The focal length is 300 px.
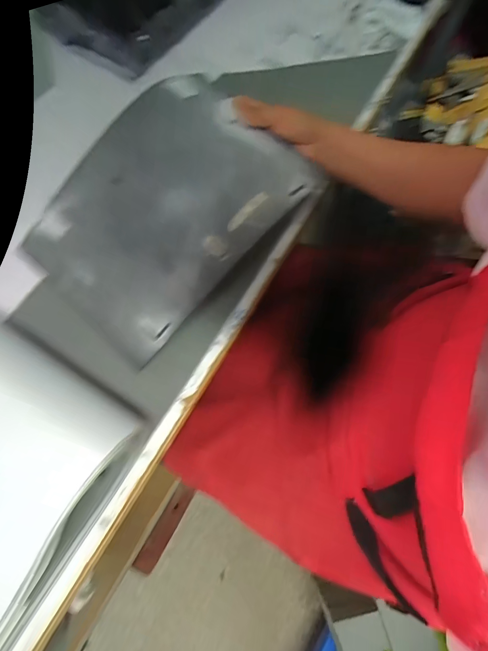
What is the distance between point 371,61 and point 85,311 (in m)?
0.67

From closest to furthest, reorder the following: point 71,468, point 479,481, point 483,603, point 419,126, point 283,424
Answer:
1. point 483,603
2. point 479,481
3. point 283,424
4. point 419,126
5. point 71,468

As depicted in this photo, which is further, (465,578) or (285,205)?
(285,205)

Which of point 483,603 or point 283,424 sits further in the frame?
point 283,424

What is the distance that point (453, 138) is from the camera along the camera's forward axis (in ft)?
1.93

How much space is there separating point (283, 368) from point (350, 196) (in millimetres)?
263

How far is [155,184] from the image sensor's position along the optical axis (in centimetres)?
34.2

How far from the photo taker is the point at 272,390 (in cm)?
45.2

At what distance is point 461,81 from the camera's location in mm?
589

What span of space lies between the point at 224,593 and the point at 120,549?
1.168ft

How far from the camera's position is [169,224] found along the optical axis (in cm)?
34.6

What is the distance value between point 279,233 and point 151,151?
18.3cm

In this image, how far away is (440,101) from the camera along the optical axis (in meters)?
0.60

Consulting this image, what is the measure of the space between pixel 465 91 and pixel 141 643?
1595mm

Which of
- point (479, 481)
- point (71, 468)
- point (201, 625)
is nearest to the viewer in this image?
point (479, 481)

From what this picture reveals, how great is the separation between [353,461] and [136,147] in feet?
1.39

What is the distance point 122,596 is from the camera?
0.91 metres

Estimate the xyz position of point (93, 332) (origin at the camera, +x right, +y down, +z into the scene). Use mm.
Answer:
(-187, 8, 375)

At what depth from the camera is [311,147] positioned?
382mm

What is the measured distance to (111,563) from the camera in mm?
883

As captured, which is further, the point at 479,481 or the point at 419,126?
the point at 419,126

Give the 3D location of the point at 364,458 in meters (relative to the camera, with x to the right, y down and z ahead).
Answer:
(0.123, 0.135, 0.308)

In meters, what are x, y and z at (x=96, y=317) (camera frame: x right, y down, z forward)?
(-0.182, -0.010, 0.374)
